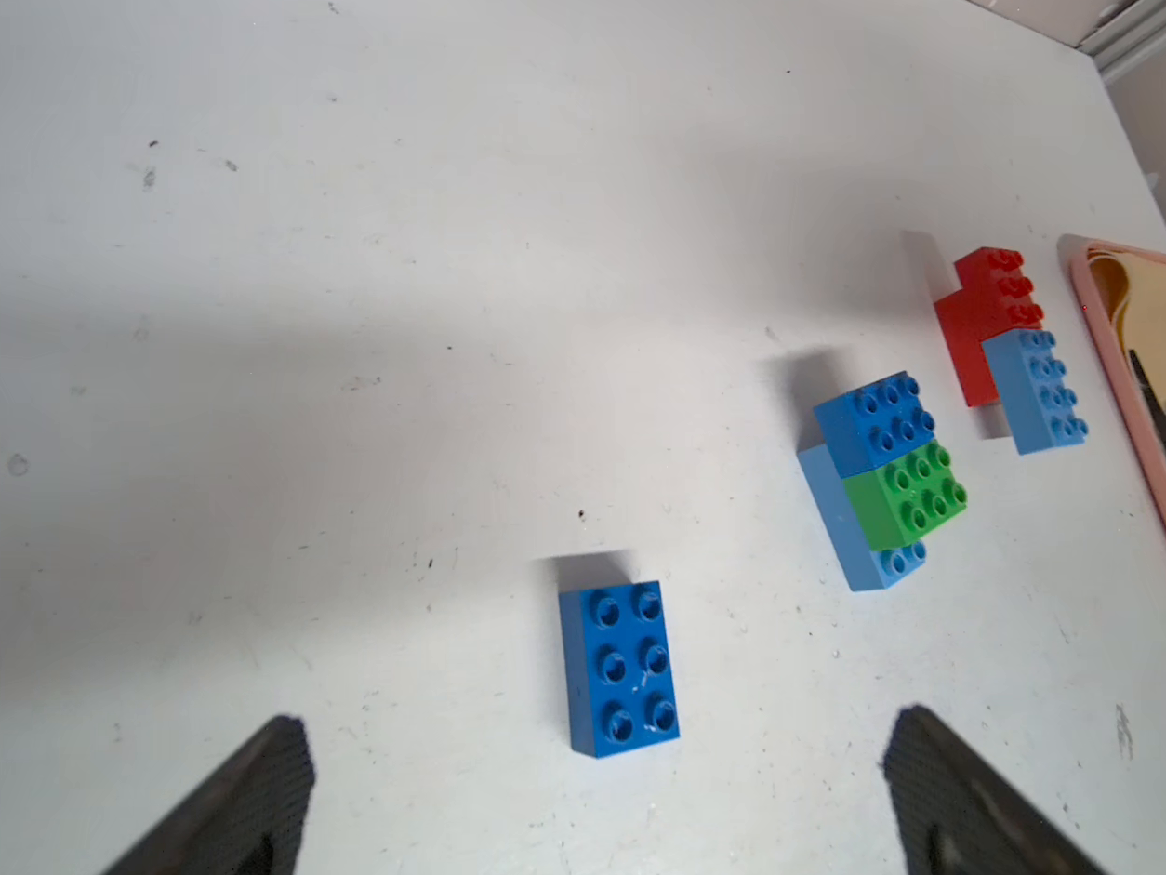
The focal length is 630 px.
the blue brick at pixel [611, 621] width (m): 0.04
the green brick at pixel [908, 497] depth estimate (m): 0.27
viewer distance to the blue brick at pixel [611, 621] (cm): 21
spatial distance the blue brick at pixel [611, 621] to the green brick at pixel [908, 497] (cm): 14
